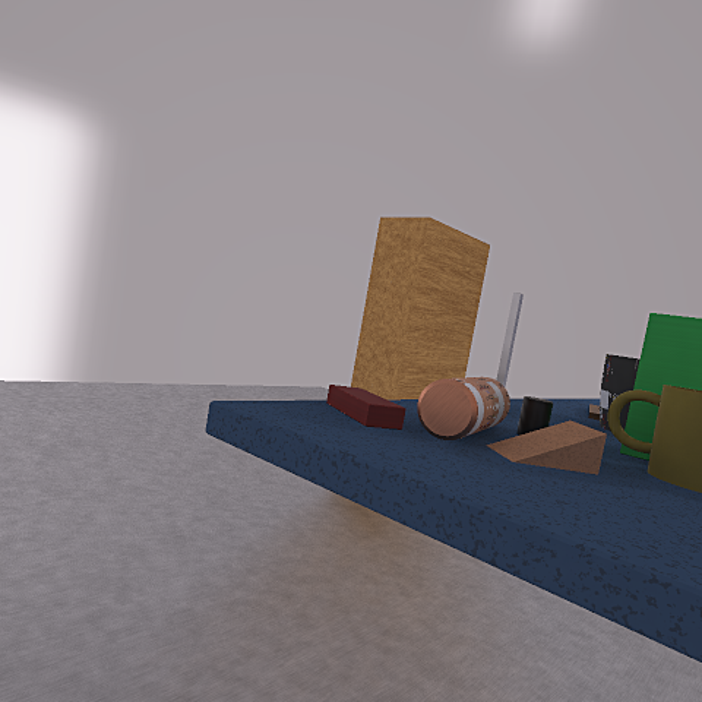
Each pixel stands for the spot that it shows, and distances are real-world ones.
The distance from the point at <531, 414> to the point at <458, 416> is 137 millimetres.
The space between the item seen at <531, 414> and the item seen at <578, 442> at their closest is 66 millimetres.
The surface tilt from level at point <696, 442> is 88°.
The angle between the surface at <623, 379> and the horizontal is 87°.
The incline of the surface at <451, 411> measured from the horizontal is 90°.
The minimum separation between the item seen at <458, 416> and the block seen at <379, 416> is 11 millimetres.
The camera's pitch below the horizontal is 3°.
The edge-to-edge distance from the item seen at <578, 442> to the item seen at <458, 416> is 15 millimetres.
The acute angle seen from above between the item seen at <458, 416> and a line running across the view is 62°.
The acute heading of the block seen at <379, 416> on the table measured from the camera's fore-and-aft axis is 25°.
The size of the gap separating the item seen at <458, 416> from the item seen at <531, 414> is 14 millimetres.
